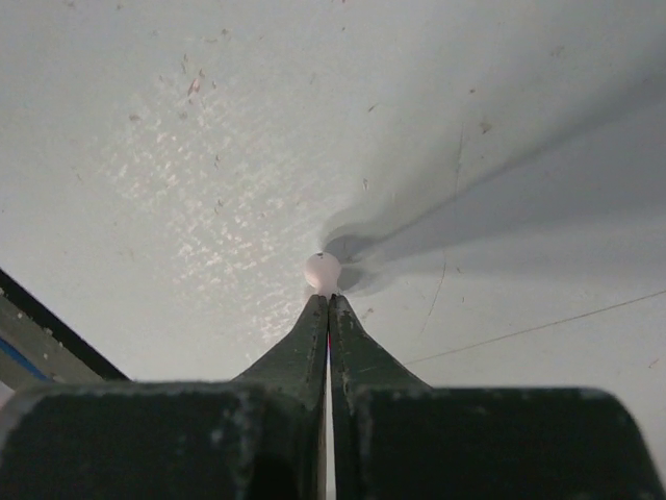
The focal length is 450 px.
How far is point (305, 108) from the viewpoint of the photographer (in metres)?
0.129

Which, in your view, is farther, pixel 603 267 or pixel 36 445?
pixel 603 267

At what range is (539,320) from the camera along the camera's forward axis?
0.148m

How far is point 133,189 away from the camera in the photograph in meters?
0.171

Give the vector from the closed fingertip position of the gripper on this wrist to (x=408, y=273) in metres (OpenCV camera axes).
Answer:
(0.027, -0.010, 0.004)

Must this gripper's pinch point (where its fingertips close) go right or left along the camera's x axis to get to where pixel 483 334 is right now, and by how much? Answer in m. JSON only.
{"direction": "right", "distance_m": 0.055}

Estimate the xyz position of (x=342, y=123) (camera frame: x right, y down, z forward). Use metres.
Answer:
(0.003, -0.036, 0.128)

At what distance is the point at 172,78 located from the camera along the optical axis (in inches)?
5.38

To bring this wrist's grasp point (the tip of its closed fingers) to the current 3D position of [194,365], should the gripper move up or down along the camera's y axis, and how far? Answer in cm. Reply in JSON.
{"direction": "down", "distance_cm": 4.4}

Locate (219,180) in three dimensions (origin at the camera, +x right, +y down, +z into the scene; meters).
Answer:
(-0.040, -0.024, 0.155)

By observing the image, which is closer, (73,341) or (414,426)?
(414,426)

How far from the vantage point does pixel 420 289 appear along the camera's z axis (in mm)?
156

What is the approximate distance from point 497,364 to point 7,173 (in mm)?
217

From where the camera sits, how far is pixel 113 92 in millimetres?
147

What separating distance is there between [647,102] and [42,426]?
0.124m

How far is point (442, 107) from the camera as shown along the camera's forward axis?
0.381 ft

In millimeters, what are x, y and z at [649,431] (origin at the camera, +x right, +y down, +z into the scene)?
(116, 67, 163)

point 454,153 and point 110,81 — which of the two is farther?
point 110,81

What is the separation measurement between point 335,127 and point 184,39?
5.0 centimetres

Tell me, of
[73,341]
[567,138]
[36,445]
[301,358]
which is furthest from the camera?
[73,341]

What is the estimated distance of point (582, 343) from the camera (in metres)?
0.148

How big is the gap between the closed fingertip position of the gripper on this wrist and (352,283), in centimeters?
1.8

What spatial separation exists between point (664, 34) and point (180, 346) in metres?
0.225

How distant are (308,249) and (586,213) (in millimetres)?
88

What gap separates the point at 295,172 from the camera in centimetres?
14.3

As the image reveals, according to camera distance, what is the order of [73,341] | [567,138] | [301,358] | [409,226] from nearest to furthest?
[301,358]
[567,138]
[409,226]
[73,341]

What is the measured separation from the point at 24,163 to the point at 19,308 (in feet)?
0.398
